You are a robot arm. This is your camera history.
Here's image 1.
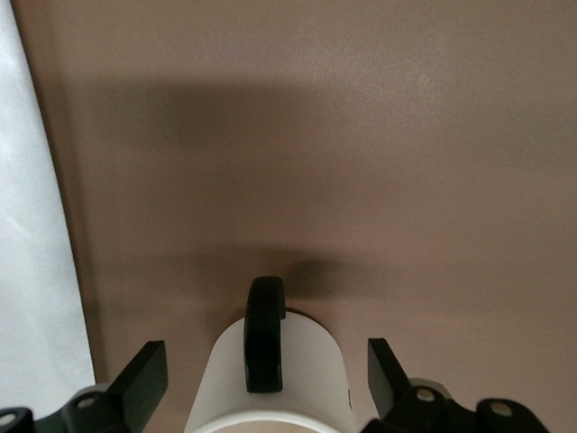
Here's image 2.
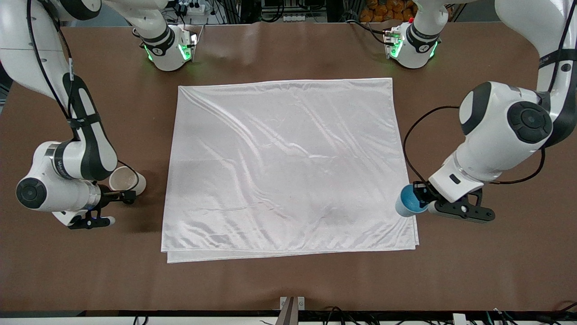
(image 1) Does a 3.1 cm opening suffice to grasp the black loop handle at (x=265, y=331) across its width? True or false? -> True.
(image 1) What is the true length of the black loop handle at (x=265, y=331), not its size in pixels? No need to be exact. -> 6 cm.
